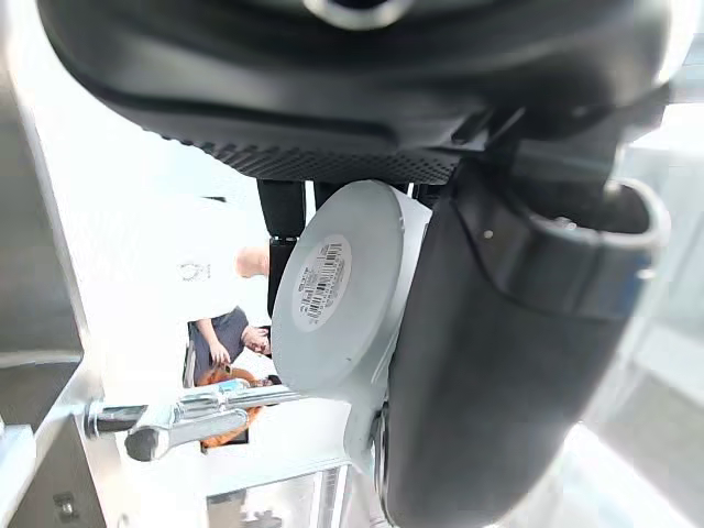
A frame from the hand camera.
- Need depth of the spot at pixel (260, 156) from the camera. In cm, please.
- Roughly 7.4 cm.
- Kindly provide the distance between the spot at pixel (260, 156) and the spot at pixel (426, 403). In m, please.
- Roughly 0.062 m.
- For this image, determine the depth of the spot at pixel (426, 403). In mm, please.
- Roughly 59 mm.
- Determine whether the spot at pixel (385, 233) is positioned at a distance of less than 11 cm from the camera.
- Yes.
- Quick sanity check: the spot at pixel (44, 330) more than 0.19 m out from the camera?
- Yes.
